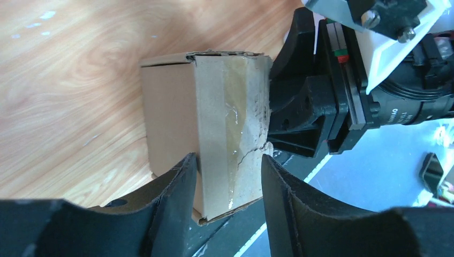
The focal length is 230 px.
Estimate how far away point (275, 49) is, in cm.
28.8
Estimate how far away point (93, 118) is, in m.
0.203
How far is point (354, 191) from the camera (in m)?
0.450
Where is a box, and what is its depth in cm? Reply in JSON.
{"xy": [205, 88], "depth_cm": 13.9}
